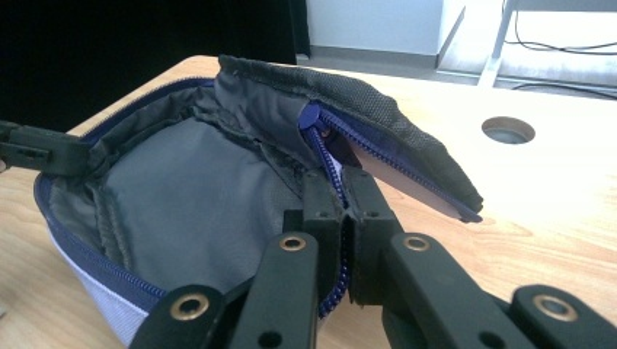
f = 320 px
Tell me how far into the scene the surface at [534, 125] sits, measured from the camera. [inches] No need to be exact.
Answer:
Depth: 13 inches.
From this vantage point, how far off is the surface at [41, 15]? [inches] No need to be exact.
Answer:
The depth is 33 inches.
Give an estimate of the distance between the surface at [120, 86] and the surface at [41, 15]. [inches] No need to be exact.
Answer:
It's about 10 inches.
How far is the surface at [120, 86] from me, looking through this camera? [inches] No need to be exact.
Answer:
Depth: 41 inches.
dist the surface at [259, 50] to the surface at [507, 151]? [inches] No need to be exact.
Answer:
Estimated: 51 inches.
